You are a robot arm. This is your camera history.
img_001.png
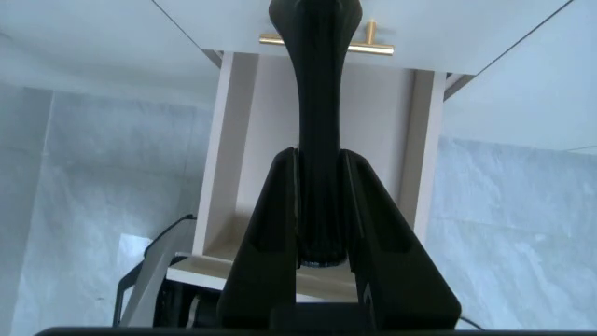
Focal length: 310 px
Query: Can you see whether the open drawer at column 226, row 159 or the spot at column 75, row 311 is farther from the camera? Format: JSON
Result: {"result": "spot at column 75, row 311"}
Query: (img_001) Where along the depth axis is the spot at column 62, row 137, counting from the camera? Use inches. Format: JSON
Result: {"result_in": 45.2}
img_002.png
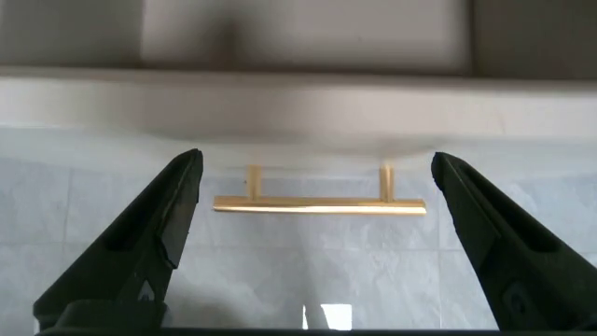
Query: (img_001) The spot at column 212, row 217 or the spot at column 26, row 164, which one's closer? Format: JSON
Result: {"result": "spot at column 212, row 217"}
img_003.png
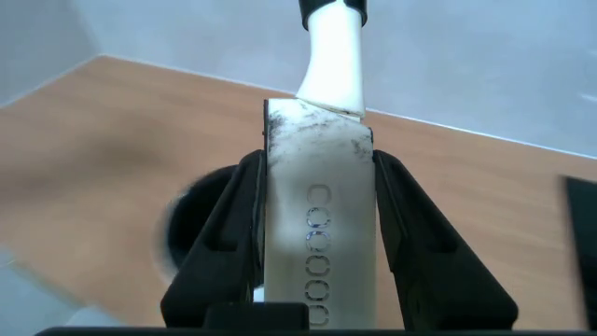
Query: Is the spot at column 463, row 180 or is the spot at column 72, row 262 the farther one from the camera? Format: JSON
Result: {"result": "spot at column 463, row 180"}
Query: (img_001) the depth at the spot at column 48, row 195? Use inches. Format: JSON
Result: {"result_in": 45.7}
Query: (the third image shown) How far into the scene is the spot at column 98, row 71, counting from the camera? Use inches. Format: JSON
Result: {"result_in": 39.2}
